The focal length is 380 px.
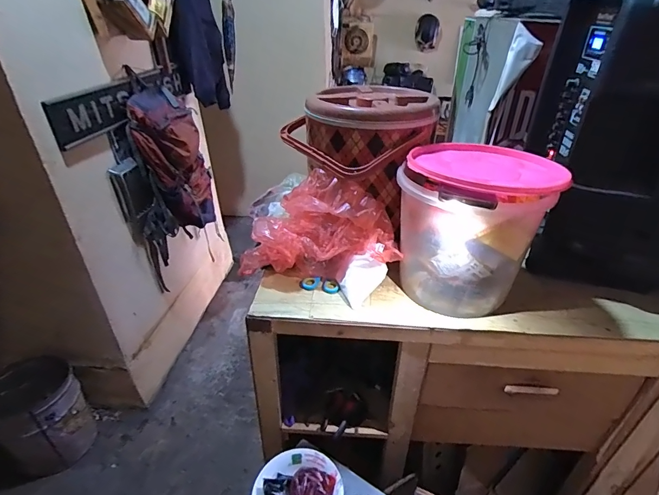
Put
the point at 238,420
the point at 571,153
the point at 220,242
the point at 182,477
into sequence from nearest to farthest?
the point at 571,153
the point at 182,477
the point at 238,420
the point at 220,242

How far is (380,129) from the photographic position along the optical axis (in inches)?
27.38

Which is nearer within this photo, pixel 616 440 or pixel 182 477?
pixel 616 440

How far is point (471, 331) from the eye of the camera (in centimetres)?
66.9

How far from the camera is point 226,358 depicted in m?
1.939

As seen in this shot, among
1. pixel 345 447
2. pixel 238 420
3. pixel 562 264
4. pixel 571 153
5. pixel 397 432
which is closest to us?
pixel 571 153

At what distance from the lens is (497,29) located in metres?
1.143

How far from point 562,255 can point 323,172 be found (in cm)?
49.4

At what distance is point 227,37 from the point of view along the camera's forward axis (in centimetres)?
253.8

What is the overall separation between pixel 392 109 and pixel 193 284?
1.711 m

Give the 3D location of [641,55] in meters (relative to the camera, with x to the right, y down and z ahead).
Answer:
(0.463, -0.284, 0.555)

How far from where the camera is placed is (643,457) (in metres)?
0.731

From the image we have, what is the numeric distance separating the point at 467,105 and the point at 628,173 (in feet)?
2.797

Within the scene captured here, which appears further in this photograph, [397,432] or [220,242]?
[220,242]

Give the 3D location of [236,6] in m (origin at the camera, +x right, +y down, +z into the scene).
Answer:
(-0.590, -1.537, 2.464)

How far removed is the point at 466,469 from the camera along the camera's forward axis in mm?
907

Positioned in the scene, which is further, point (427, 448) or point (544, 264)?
point (427, 448)

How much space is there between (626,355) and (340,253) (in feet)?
1.793

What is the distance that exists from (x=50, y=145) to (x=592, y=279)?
1.488 metres

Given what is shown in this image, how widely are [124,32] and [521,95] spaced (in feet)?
4.651

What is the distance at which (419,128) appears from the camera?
0.709m

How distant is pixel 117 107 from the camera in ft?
4.703

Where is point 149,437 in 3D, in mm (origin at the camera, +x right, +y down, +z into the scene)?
(-770, 816, 1637)
